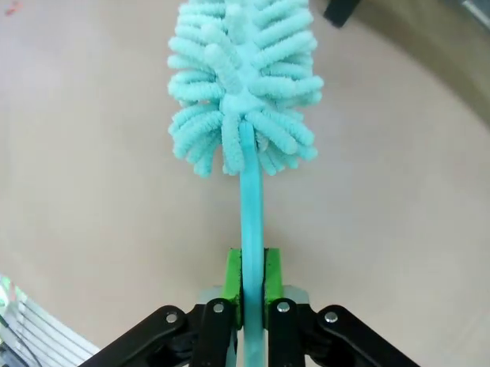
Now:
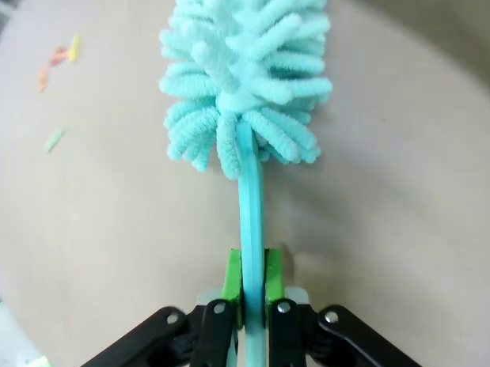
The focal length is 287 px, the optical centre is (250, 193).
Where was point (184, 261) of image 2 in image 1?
[88, 112]
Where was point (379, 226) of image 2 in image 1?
hidden
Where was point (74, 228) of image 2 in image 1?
[15, 120]
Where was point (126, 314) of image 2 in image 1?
[50, 169]
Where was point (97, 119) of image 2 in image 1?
[36, 43]
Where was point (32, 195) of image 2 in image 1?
out of view
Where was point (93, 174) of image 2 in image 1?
[32, 77]
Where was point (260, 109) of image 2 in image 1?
moved
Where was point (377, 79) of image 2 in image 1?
out of view
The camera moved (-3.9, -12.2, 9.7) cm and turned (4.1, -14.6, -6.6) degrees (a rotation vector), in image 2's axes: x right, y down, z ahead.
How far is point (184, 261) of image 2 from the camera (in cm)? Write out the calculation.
In image 1: (88, 112)
Lens distortion: too large to triangulate
Depth by eye ≈ 18.6 cm
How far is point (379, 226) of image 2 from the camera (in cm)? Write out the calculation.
In image 1: hidden, so can't triangulate
Depth by eye ≈ 15.6 cm
